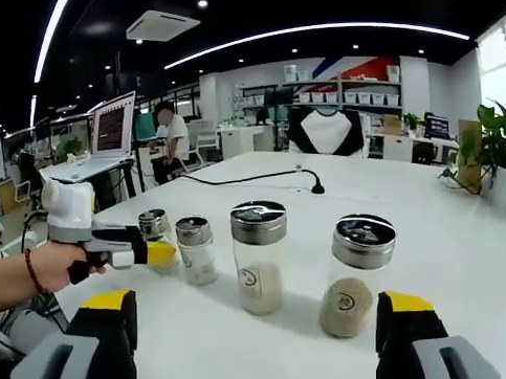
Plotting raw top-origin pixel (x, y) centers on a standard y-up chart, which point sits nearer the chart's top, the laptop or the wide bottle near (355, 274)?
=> the wide bottle
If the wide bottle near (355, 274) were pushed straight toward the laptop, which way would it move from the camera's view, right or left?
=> left
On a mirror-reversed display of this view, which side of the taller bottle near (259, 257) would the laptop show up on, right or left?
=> right
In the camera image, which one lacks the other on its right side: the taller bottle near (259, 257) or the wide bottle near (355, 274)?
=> the wide bottle
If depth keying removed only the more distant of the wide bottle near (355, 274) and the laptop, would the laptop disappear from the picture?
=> yes
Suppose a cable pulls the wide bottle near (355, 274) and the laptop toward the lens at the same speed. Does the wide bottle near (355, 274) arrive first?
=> yes
